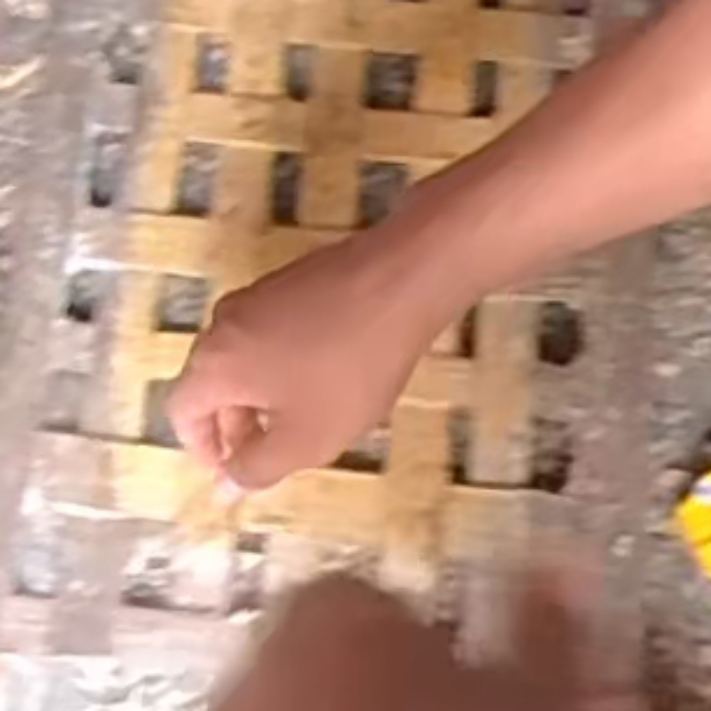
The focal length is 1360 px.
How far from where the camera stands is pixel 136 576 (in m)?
0.663

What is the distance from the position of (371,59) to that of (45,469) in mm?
296

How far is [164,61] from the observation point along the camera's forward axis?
0.760 m

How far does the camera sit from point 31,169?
721mm

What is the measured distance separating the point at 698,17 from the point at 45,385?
410 millimetres

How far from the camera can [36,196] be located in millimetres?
713

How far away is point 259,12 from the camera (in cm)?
76.4

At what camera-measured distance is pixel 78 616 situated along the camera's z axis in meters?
0.650

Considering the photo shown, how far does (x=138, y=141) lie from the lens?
738 mm

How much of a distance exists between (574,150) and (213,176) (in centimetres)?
36.1

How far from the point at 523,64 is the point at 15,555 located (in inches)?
15.20

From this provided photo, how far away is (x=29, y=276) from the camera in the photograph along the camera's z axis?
698 millimetres

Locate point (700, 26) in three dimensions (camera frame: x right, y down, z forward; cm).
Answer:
(9.5, -9.1, 38.0)

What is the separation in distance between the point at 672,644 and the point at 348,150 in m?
0.307

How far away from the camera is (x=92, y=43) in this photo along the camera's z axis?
0.756 meters

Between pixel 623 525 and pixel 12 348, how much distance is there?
31.8 cm

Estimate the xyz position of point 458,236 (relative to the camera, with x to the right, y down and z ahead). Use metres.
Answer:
(0.034, -0.040, 0.454)

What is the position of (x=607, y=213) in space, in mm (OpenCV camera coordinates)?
(78, -44, 428)
